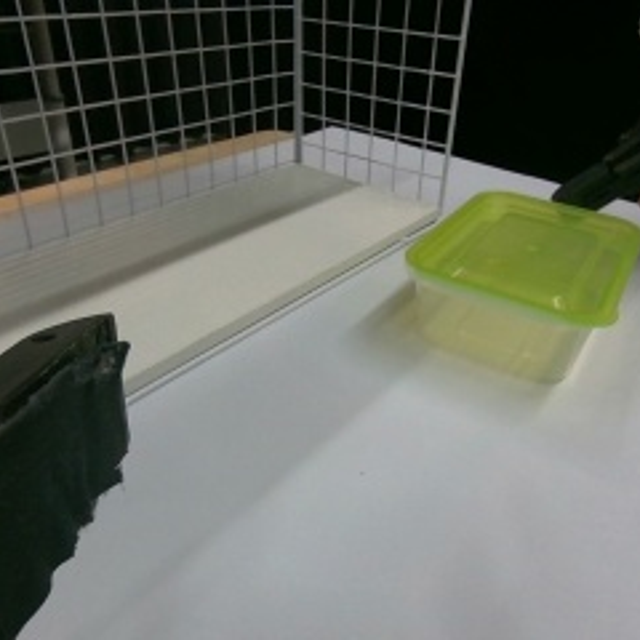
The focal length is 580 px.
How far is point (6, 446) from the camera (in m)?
0.064
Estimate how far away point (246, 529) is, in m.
0.220
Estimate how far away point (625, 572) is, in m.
0.214
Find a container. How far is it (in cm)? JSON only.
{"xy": [524, 252], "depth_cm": 35.8}
